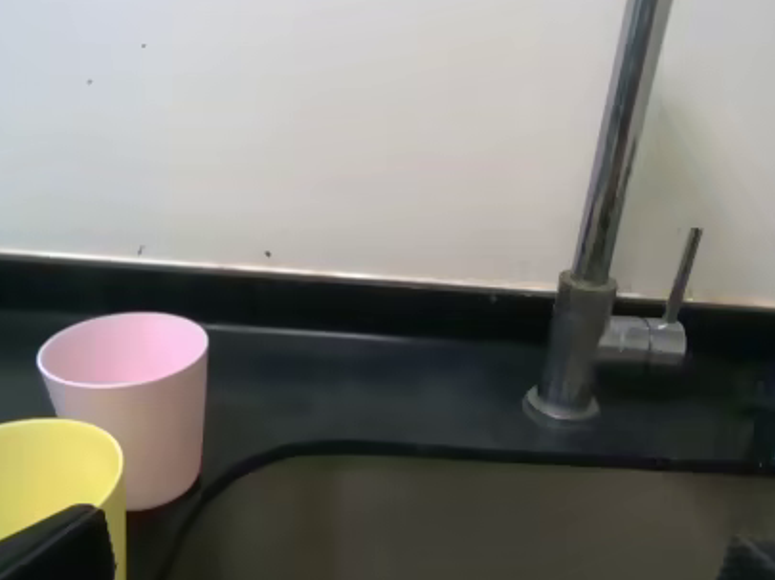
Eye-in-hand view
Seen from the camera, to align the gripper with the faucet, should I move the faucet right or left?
left
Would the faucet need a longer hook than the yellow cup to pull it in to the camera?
yes
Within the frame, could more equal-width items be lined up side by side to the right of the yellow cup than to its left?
yes
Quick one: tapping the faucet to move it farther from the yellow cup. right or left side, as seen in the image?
left
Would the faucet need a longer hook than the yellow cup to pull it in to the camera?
yes
